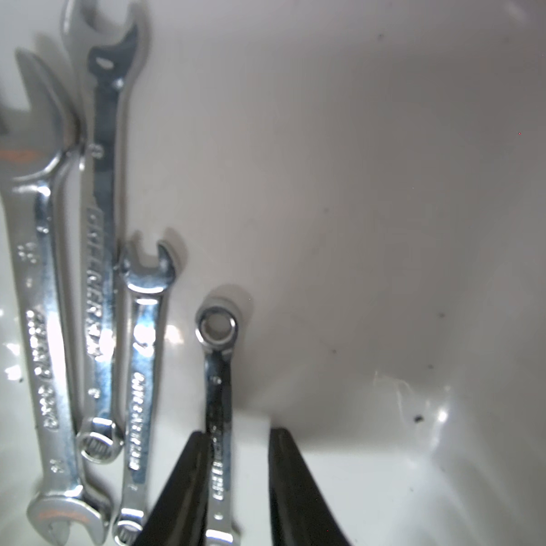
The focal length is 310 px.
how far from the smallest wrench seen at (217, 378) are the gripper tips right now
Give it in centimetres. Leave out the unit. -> 2.7
